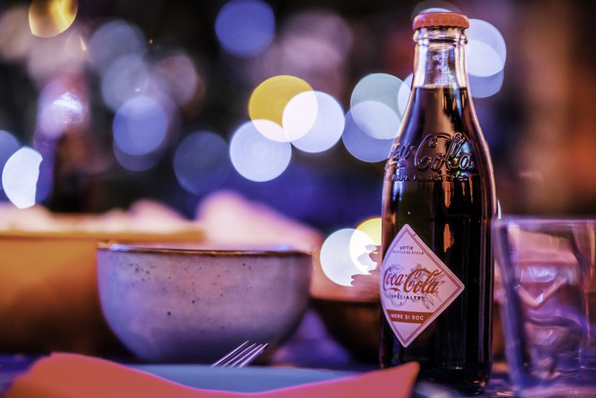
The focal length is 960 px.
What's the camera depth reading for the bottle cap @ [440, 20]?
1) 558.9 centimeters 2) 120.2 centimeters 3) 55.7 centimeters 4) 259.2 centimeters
3) 55.7 centimeters
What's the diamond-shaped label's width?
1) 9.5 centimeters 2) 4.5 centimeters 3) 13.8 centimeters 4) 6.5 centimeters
2) 4.5 centimeters
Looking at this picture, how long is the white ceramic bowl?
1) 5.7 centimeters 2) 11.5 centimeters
2) 11.5 centimeters
